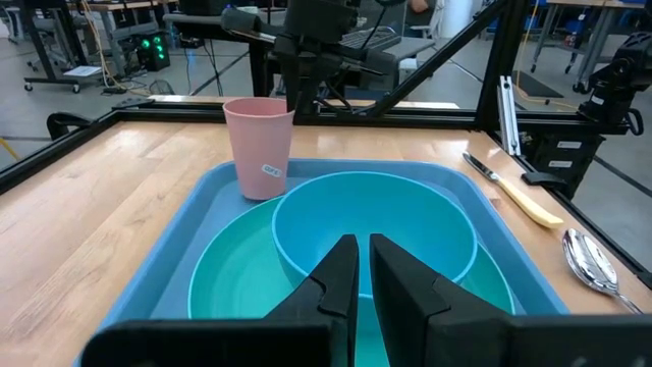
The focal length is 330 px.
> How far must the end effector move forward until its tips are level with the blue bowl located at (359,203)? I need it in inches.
7.1
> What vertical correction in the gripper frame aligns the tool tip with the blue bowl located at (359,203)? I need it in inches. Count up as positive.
-2.4
